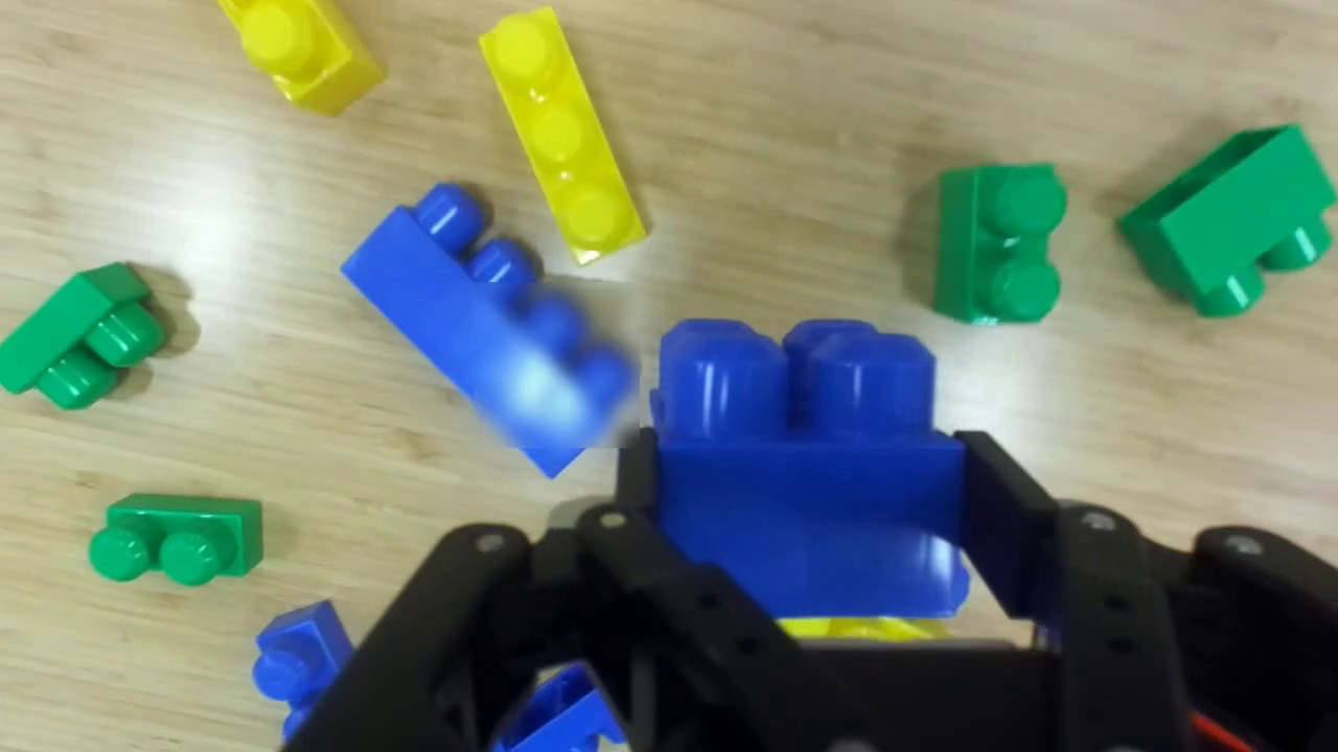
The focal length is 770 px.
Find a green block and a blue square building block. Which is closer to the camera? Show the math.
Green block: at (90, 332), depth ≈ 32.7 cm
Blue square building block: at (810, 466), depth ≈ 14.9 cm
Comparison: 14.9 < 32.7
Answer: blue square building block
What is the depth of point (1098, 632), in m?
0.09
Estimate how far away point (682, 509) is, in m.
0.15
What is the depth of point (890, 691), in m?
0.09
